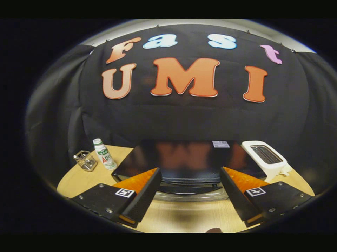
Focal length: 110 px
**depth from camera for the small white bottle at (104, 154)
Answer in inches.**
approximately 15.1 in

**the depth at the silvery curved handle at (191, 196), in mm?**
approximately 236 mm

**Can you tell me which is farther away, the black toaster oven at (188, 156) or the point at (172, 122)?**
the point at (172, 122)

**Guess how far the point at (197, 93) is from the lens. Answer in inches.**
approximately 21.5 in

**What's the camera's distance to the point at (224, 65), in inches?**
approximately 17.0 in

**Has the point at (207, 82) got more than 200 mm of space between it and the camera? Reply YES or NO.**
YES

